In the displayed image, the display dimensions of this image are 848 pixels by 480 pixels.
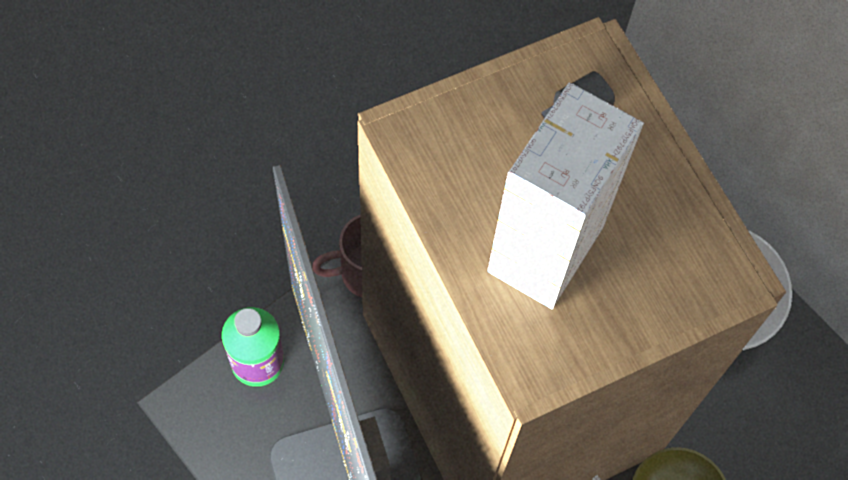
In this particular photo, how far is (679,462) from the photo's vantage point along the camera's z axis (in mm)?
1593

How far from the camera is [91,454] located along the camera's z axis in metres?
2.49

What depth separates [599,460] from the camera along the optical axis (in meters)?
1.44

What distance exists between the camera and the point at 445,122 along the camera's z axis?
3.954 ft

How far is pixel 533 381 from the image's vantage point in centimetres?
110.8

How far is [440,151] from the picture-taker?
1193 millimetres

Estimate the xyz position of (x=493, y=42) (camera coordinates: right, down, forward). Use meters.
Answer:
(0.153, -0.435, 2.885)

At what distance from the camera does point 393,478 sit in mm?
1576

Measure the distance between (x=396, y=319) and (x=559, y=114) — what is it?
50.7 centimetres

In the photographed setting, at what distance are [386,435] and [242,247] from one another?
44.94 inches

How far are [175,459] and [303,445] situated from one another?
97.2 cm

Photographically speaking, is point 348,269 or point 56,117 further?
point 56,117

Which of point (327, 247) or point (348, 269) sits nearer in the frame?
point (348, 269)

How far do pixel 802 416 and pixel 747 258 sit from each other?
54.9 centimetres

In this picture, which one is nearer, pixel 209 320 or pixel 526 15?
pixel 209 320

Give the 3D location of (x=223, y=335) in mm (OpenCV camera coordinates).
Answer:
(-237, 113, 1544)

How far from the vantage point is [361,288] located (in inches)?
64.97
